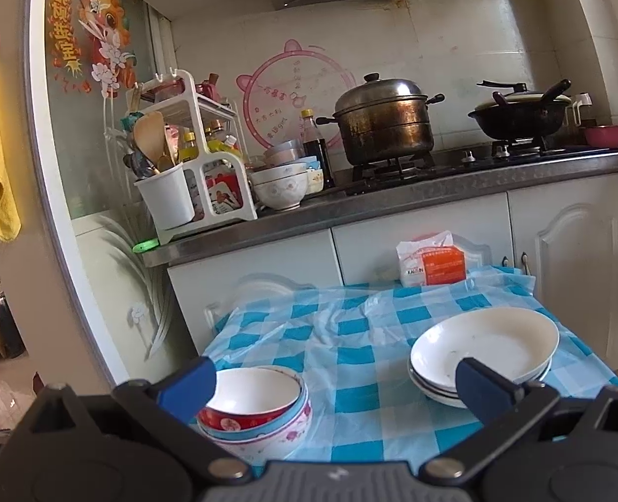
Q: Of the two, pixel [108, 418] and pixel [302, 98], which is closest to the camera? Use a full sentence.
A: Measured from the camera, the closer of pixel [108, 418] and pixel [302, 98] is pixel [108, 418].
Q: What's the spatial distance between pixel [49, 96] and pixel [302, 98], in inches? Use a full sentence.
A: Pixel [302, 98] lies at a distance from pixel [49, 96] of about 32.3 inches.
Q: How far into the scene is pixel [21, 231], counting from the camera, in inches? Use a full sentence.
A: The camera is separated from pixel [21, 231] by 21.2 inches.
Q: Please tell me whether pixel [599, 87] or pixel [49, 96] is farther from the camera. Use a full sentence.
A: Of pixel [599, 87] and pixel [49, 96], the one farther from the camera is pixel [599, 87].
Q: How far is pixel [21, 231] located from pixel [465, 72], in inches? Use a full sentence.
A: The Euclidean distance from pixel [21, 231] to pixel [465, 72] measures 53.3 inches.
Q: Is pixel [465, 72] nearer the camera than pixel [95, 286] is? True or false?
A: False
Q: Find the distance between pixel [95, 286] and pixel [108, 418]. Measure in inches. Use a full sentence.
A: The distance of pixel [95, 286] from pixel [108, 418] is about 27.9 inches.
